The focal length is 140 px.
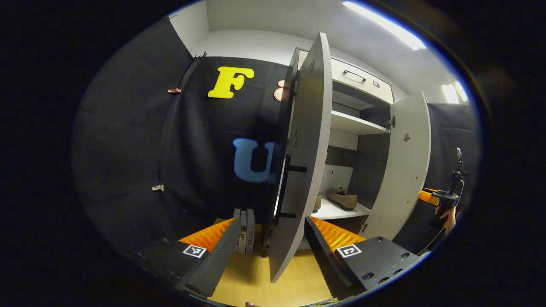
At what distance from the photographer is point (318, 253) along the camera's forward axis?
0.259 ft

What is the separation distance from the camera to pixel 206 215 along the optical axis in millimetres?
878

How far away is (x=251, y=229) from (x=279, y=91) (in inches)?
40.64

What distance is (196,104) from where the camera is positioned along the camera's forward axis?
0.77 metres

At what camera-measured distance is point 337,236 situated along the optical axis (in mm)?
88

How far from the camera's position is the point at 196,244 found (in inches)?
2.87

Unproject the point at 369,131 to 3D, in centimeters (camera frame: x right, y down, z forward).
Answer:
(49.4, -14.5, 55.9)

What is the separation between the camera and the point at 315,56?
0.701ft

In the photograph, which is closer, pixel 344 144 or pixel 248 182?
pixel 344 144

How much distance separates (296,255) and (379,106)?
100.0cm

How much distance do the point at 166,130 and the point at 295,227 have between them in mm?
967

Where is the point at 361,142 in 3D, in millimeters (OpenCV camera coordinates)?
(529, -91, 690)

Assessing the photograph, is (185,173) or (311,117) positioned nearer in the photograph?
(311,117)

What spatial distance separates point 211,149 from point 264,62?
2.971 feet

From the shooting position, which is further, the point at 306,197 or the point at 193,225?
the point at 193,225

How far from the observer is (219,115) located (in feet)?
2.79

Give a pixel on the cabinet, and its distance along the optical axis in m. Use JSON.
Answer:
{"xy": [356, 123], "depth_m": 0.503}

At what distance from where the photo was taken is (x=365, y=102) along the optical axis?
56.1 cm
